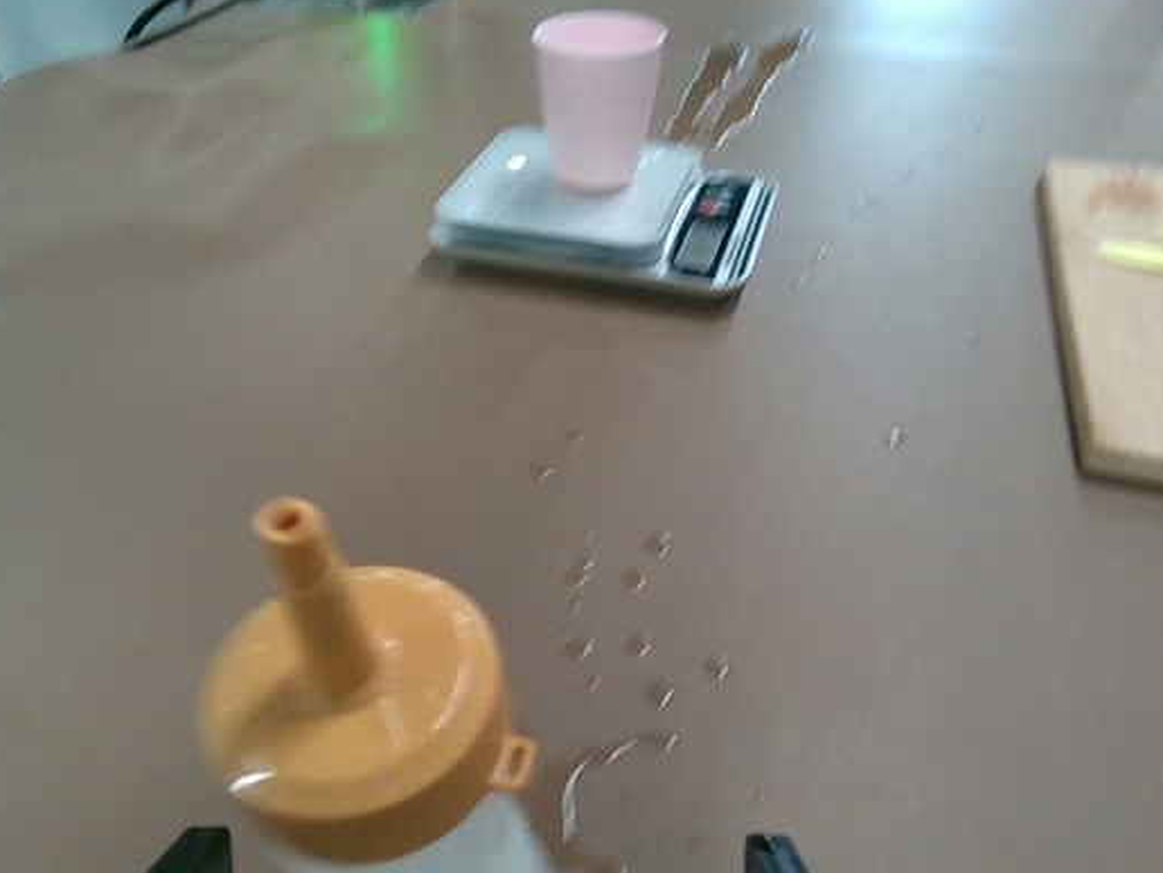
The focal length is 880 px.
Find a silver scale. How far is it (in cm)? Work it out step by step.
Position in the image: (679, 231)
Opposite edges: (454, 185), (762, 232)
Span in pixels = √((762 - 454)² + (232 - 185)²) = 312 px
Real span ≈ 19.8 cm
Distance = focal length · real span / span in pixels = 880 · 19.8 / 312 = 55.8 cm
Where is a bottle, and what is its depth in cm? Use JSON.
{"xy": [354, 722], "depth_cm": 14.9}
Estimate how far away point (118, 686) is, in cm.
34.2
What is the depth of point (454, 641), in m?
0.159
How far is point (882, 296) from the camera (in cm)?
52.9
